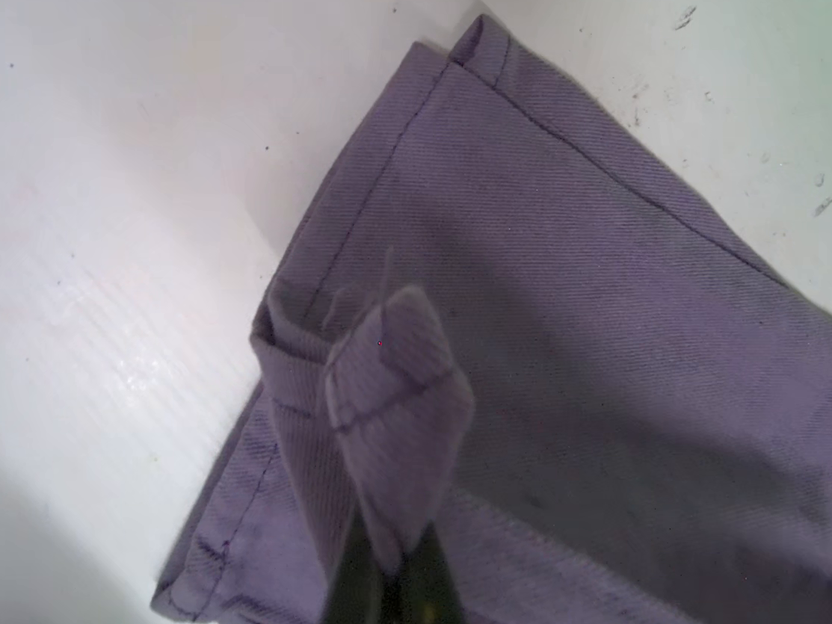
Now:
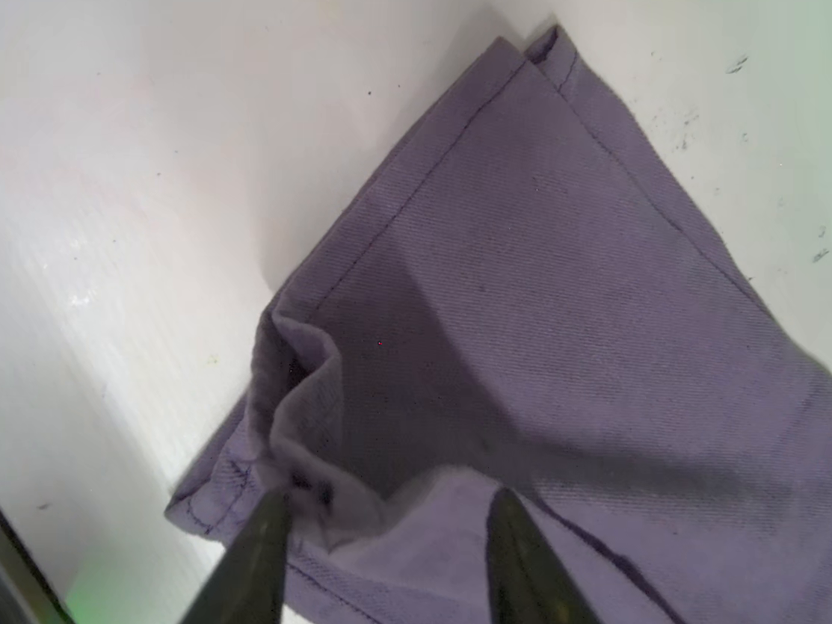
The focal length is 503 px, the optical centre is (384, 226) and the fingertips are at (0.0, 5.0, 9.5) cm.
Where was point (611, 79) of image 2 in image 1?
[553, 59]
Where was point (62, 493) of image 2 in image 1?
[25, 619]
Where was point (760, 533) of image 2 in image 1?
[798, 522]
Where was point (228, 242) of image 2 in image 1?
[147, 337]
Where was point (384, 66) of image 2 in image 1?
[278, 117]
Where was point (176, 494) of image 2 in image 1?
[161, 582]
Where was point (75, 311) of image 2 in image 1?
[1, 438]
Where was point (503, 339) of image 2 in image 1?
[490, 362]
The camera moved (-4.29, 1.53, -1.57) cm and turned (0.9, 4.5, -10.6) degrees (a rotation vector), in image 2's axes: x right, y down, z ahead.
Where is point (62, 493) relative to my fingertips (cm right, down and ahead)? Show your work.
In image 1: (25, 619)
Lens distortion: small
With the camera's turn undone = (25, 619) rotated by (-0.9, -4.5, 10.6) degrees = (-118, 577)
Parallax in x = -118 - 62 = -180 px
Pixels from centre = -118 - 384 = -502 px
Depth = (focal length * move right - pixels from centre * move ahead) / parallax = (503 * (-4.29) - (-502) * (-1.57)) / (-180) = (-2157.87 - 788.14) / (-180) = -2946.01 / (-180) = 16.4 cm
Right of the camera ~ -10.5 cm
Down from the camera ~ 8.2 cm
Offset = (right, down, depth) - fingertips = (-10.5, 8.2, 16.4) - (0.0, 5.0, 9.5) = (-10.5, 3.2, 6.9) cm
Between the fingers? no
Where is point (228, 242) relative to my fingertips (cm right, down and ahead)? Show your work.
In image 1: (147, 337)
Lens distortion: small
With the camera's turn undone = (147, 337) rotated by (-0.9, -4.5, 10.6) degrees = (78, 299)
Parallax in x = 78 - 228 = -150 px
Pixels from centre = 78 - 384 = -306 px
Depth = (focal length * move right - pixels from centre * move ahead) / parallax = (503 * (-4.29) - (-306) * (-1.57)) / (-150) = (-2157.87 - 480.42) / (-150) = -2638.29 / (-150) = 17.6 cm
Right of the camera = (x - centre x) * depth / focal length = (228 - 384) * 17.6 / 503 = -5.5 cm
Down from the camera = (y - centre y) * depth / focal length = (242 - 226) * 17.6 / 503 = 0.6 cm
Offset = (right, down, depth) - fingertips = (-5.5, 0.6, 17.6) - (0.0, 5.0, 9.5) = (-5.5, -4.4, 8.1) cm
Between the fingers? no
